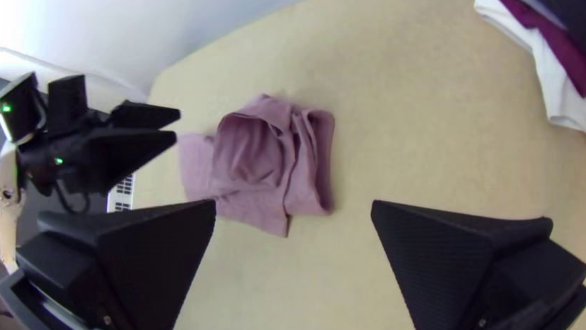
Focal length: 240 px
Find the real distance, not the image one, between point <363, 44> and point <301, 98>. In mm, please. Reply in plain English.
Straight-line distance, point <363, 44> to point <301, 98>: 113 millimeters.
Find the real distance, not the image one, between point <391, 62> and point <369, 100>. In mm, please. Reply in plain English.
Straight-line distance, point <391, 62> to point <369, 100>: 55 millimeters.
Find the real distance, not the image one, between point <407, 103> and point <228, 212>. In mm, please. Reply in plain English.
Straight-line distance, point <407, 103> to point <228, 212>: 300 millimeters.
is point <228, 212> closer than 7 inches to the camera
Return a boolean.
false
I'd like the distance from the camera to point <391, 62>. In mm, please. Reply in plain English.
In camera coordinates, point <391, 62> has a depth of 254 millimeters.
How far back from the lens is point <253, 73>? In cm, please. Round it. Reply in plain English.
Measured from the camera, point <253, 73> is 40 centimeters away.
